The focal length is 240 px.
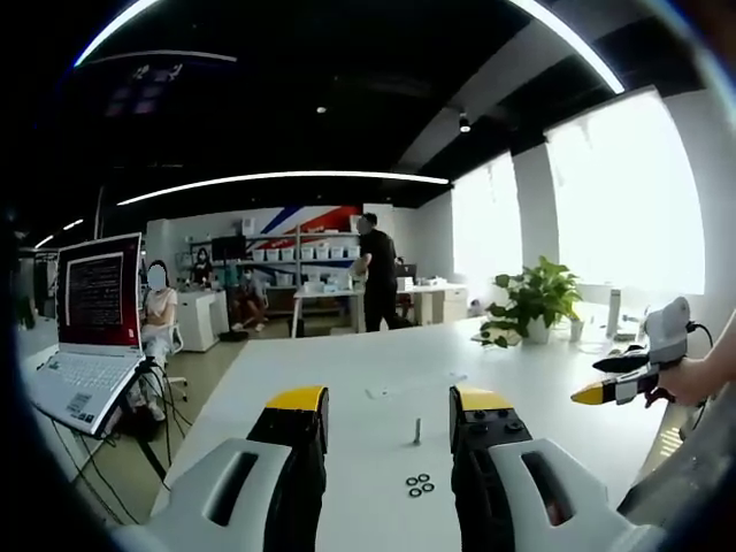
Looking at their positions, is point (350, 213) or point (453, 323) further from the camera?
point (350, 213)

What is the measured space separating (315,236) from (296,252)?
1.664 feet

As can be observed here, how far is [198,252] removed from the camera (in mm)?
3856

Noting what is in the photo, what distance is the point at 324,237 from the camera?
4.710m

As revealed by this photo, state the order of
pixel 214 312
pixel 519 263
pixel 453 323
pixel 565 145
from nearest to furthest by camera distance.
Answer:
pixel 453 323, pixel 565 145, pixel 519 263, pixel 214 312

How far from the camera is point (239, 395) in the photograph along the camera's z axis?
1.647ft

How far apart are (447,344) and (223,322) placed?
11.351 ft

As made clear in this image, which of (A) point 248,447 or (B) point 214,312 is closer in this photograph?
(A) point 248,447

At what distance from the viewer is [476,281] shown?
11.772 ft

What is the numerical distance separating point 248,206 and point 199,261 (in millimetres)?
1549

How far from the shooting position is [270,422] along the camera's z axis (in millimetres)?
71

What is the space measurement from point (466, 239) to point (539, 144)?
204.7cm

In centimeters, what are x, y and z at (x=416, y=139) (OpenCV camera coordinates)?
(48.6, -203.7, 306.9)

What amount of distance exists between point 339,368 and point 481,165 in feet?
12.241

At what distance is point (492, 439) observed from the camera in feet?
0.203

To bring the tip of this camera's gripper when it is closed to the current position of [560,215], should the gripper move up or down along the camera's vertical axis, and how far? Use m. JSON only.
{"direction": "up", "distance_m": 0.756}

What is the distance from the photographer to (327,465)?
309 millimetres

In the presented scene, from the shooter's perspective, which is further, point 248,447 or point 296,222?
point 296,222

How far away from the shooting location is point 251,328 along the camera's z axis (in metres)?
3.598

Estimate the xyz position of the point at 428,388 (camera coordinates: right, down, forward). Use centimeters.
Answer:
(11.9, 28.4, 59.0)

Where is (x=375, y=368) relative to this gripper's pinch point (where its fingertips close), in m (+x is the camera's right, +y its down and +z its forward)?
(-0.022, 0.228, 0.610)

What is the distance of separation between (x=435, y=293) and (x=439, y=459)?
3011 mm

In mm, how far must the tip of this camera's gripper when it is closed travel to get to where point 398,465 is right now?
318

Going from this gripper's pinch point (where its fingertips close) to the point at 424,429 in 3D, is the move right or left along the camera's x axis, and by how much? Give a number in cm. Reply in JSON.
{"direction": "right", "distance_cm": 8.5}

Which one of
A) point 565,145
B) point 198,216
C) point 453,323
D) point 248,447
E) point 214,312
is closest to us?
point 248,447

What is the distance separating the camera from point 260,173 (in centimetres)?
364.4

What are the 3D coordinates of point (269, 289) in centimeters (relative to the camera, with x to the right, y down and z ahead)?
(-220.9, 16.8, 435.6)
